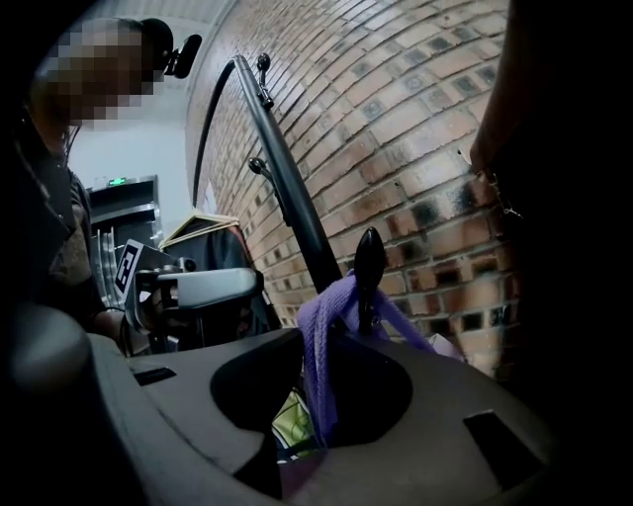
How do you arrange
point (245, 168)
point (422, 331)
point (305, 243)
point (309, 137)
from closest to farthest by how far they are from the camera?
point (305, 243) → point (422, 331) → point (309, 137) → point (245, 168)

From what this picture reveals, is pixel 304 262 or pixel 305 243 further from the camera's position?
pixel 304 262

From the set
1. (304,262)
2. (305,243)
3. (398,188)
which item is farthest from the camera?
(304,262)

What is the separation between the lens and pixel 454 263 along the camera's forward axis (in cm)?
22.4

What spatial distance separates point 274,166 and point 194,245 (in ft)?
2.57

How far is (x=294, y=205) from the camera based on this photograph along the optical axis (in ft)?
0.40

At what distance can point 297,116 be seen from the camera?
1.170 ft

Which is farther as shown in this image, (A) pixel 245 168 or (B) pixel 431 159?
(A) pixel 245 168

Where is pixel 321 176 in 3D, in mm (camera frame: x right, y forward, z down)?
(13, 364, -199)

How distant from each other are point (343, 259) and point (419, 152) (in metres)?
0.29

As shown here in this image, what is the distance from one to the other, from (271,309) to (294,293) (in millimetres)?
245

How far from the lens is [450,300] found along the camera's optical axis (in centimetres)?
23.8

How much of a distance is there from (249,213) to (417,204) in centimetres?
66.0

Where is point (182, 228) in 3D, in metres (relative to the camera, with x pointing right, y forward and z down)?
(-0.714, 0.634, -0.128)

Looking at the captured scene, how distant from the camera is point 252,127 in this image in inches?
19.88

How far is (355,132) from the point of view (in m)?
0.28

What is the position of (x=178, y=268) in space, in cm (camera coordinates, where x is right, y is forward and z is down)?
(-17.4, 14.8, 2.0)

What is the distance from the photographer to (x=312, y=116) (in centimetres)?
32.8

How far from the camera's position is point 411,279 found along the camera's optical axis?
0.29m

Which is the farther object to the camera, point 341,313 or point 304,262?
point 304,262

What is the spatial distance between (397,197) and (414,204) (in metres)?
0.04

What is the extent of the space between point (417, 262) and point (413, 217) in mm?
90

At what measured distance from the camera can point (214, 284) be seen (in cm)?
11.5
